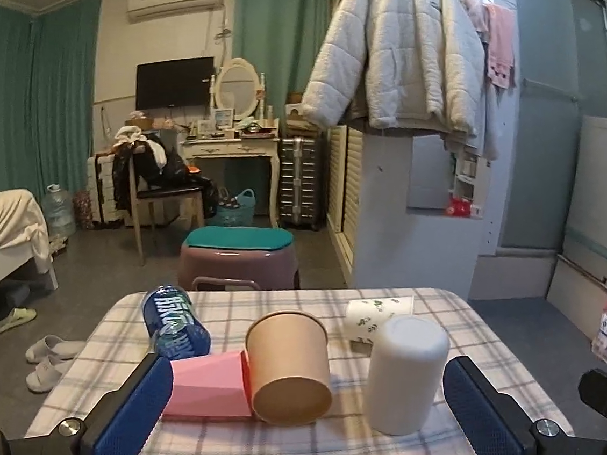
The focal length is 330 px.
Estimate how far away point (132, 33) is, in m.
2.20
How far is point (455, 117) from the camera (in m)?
0.95
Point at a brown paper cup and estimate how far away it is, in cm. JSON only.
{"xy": [287, 342], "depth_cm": 30.1}
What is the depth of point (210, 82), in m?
2.43
